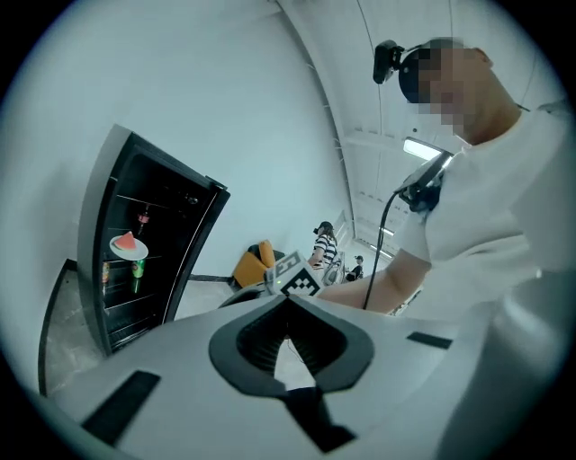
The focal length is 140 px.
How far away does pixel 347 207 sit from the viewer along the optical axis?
371.9cm

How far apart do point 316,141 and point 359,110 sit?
0.75 m

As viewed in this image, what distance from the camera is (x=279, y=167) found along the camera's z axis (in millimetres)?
1403

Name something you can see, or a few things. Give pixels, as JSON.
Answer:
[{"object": "plate", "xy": [138, 252]}]

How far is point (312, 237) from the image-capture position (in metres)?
2.88

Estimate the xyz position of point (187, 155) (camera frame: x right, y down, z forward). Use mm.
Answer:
(-710, -519, 759)

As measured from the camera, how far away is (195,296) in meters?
1.09

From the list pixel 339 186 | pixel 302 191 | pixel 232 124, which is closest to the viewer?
pixel 232 124

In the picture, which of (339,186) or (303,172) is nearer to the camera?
(303,172)

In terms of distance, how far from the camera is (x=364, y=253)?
498.0 cm

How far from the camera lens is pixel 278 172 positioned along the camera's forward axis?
56.52 inches

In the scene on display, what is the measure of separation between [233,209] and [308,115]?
136.4 cm

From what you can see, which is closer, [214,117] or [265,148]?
[214,117]

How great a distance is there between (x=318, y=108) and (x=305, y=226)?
1.82 metres

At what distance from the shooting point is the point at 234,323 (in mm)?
62

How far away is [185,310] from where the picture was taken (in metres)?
0.88

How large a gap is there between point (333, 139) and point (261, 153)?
1328mm

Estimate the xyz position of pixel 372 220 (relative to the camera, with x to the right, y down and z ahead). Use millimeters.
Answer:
(2770, -289, 4083)
